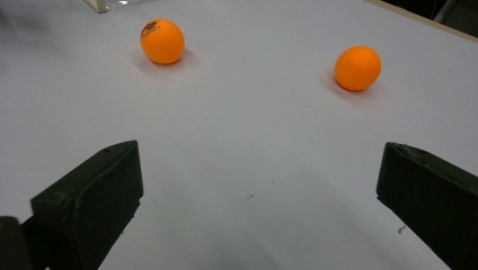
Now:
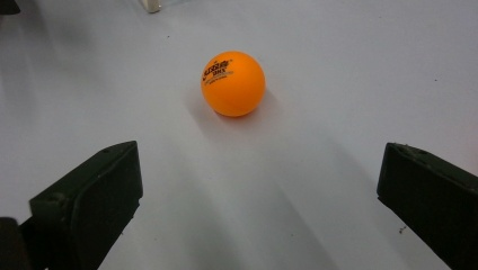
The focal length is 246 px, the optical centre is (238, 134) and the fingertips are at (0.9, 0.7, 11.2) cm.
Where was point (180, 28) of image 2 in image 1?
[124, 21]
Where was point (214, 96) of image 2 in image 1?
[149, 44]
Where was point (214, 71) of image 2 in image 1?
[148, 28]
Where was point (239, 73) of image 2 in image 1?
[164, 27]
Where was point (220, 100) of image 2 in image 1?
[153, 46]
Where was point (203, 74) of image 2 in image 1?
[141, 33]
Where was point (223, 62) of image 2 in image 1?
[153, 22]
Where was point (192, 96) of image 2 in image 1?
[134, 55]
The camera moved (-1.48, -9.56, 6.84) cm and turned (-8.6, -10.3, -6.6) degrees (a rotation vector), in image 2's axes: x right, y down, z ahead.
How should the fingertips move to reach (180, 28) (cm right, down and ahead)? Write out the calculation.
In image 1: (124, 21)
Lens distortion: small
Without the rotation = (124, 21) rotated by (8.6, 10.3, 6.6) degrees = (183, -29)
Parallax in y = -29 - 28 = -57 px
Pixels from centre = -29 - 134 = -163 px
Depth = (focal length * move down - pixels from centre * move ahead) / parallax = (246 * (-9.56) - (-163) * 6.84) / (-57) = (-2351.76 - (-1114.92)) / (-57) = -1236.84 / (-57) = 21.7 cm
Right of the camera = (x - centre x) * depth / focal length = (180 - 238) * 21.7 / 246 = -5.1 cm
Down from the camera = (y - centre y) * depth / focal length = (28 - 134) * 21.7 / 246 = -9.4 cm
Offset = (right, down, depth) - fingertips = (-5.1, -9.4, 21.7) - (0.9, 0.7, 11.2) = (-6.0, -10.1, 10.5) cm
If I closed now, would that point be between the fingertips? no
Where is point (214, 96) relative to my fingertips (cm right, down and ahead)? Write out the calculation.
In image 1: (149, 44)
Lens distortion: small
Without the rotation = (149, 44) rotated by (8.6, 10.3, 6.6) degrees = (205, -3)
Parallax in y = -3 - 96 = -99 px
Pixels from centre = -3 - 134 = -137 px
Depth = (focal length * move down - pixels from centre * move ahead) / parallax = (246 * (-9.56) - (-137) * 6.84) / (-99) = (-2351.76 - (-937.08)) / (-99) = -1414.68 / (-99) = 14.3 cm
Right of the camera = (x - centre x) * depth / focal length = (214 - 238) * 14.3 / 246 = -1.4 cm
Down from the camera = (y - centre y) * depth / focal length = (96 - 134) * 14.3 / 246 = -2.2 cm
Offset = (right, down, depth) - fingertips = (-1.4, -2.2, 14.3) - (0.9, 0.7, 11.2) = (-2.3, -2.9, 3.1) cm
If I closed now, would that point be between the fingertips? no
